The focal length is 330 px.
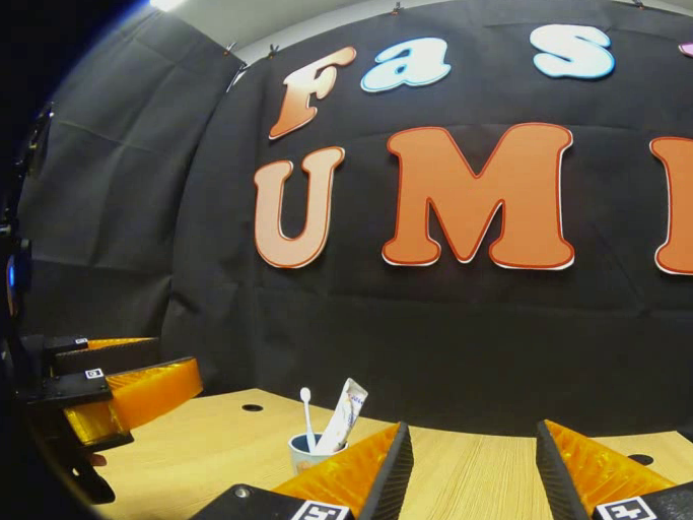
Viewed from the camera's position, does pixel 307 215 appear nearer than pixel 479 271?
No

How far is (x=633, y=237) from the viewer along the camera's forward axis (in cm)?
37.1

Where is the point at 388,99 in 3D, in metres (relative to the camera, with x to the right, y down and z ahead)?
(0.056, -0.399, 0.635)

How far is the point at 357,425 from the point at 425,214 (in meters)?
0.497

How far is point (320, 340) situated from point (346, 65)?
76.8cm

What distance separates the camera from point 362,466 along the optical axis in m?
0.100

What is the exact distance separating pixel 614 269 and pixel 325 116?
720mm

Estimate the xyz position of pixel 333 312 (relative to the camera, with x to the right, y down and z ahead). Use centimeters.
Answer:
(-3.0, 12.1, 67.4)

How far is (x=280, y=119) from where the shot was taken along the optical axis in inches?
31.76

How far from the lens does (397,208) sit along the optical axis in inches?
23.38

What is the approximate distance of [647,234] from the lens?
357mm

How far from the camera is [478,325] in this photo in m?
0.512

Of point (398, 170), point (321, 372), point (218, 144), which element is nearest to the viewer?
point (398, 170)

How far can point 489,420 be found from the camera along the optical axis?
49.4 cm

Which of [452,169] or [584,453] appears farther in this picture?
[452,169]

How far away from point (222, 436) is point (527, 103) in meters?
0.895

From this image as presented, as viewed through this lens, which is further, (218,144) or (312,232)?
(218,144)

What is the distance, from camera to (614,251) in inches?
15.36

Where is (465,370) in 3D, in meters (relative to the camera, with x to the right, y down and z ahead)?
(0.203, 0.225, 0.523)

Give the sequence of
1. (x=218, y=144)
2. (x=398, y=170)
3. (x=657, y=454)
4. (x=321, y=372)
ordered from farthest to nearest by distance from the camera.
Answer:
(x=218, y=144) > (x=321, y=372) > (x=398, y=170) > (x=657, y=454)

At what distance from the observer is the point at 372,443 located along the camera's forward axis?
120 mm

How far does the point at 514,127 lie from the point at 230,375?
3.034 ft

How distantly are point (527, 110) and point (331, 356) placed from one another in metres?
0.688
